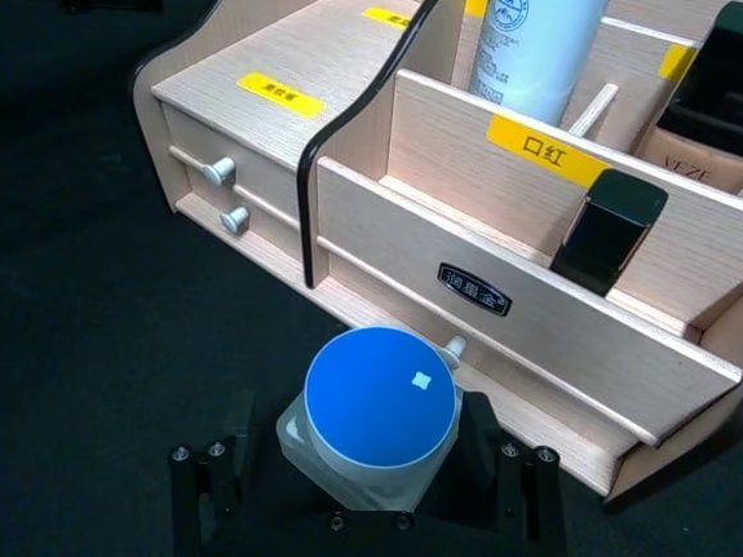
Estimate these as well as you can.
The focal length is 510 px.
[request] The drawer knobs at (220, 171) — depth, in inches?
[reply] 10 in
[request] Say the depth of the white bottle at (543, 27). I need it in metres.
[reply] 0.19 m
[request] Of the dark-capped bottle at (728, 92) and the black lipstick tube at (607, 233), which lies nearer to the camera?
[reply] the black lipstick tube
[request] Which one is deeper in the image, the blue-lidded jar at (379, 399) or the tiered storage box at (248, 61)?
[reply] the tiered storage box
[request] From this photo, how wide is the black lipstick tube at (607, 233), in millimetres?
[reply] 18 mm
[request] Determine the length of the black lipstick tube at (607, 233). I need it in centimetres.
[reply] 4 cm
